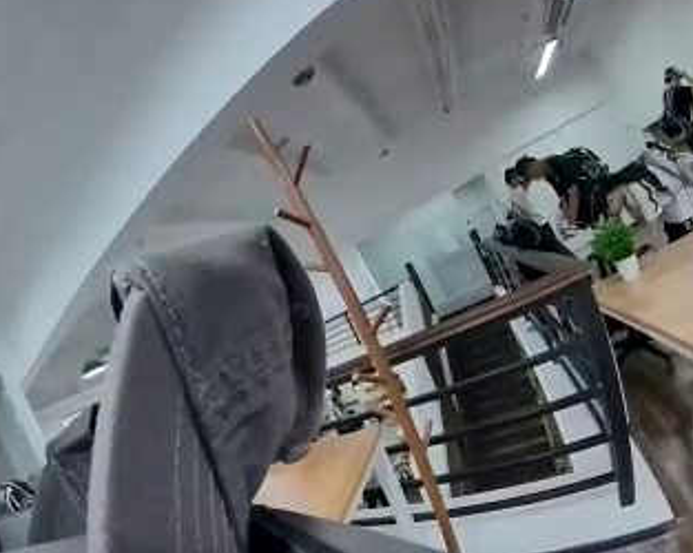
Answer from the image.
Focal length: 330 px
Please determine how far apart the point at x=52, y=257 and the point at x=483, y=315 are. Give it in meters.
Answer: Looks like 2.746m.
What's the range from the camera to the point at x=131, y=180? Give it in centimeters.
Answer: Roughly 147.9cm.
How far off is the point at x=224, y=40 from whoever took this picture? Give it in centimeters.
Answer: That's 124.1cm.
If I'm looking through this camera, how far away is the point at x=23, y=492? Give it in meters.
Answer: Close to 1.338m.
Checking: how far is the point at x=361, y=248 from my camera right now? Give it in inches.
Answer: Somewhere near 307.7in.
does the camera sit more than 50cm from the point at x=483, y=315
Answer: Yes.
